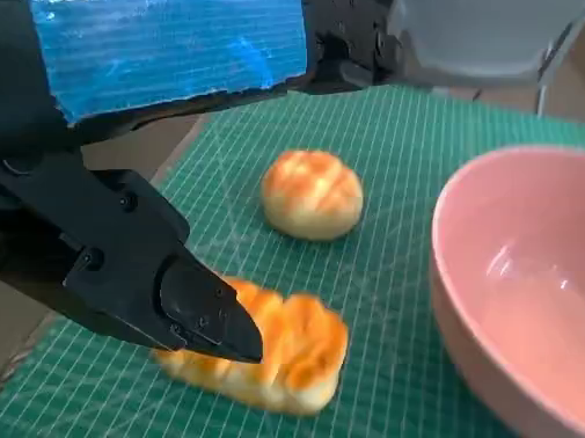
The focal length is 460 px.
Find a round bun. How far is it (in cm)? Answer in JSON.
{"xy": [312, 192], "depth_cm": 32.5}
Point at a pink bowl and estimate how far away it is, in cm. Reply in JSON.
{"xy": [564, 282], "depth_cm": 32.0}
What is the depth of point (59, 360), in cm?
26.2
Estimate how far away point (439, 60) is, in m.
1.00
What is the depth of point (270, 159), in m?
0.41
